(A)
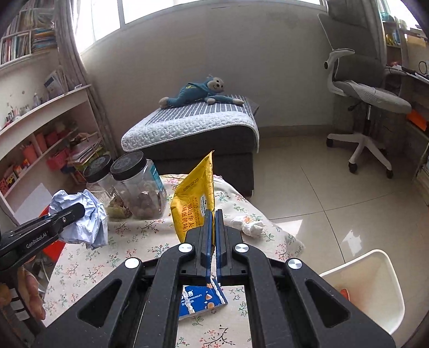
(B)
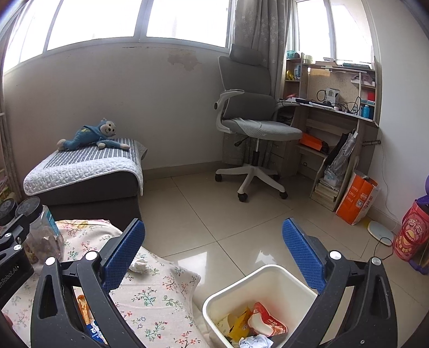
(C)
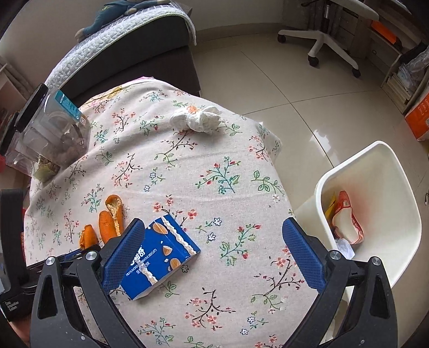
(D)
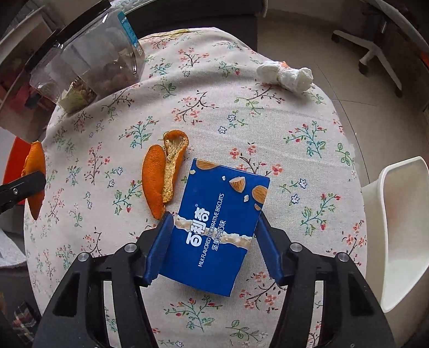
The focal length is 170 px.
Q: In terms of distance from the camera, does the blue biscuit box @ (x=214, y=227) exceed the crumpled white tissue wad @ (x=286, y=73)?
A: no
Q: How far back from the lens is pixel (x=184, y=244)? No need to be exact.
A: approximately 4 inches
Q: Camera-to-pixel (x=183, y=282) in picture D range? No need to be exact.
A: approximately 4 inches
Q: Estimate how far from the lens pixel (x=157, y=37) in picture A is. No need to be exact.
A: approximately 33 inches
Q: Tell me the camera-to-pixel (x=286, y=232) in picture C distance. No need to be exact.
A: approximately 4 inches
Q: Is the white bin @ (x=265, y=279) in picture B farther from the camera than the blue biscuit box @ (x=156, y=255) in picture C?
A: yes
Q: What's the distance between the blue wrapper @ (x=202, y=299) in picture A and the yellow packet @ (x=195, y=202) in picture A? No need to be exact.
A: approximately 7 inches
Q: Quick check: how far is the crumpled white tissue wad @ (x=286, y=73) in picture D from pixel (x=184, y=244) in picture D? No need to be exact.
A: approximately 8 inches
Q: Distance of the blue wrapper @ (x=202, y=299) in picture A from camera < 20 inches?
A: yes
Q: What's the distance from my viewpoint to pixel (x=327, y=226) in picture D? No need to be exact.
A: approximately 5 inches
